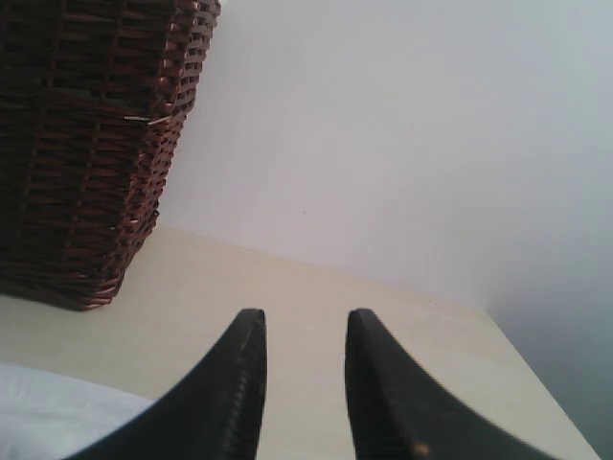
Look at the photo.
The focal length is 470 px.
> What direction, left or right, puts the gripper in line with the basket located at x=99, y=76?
left
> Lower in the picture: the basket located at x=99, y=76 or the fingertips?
the fingertips
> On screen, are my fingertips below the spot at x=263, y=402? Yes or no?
no
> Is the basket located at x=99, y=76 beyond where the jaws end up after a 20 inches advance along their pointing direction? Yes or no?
no
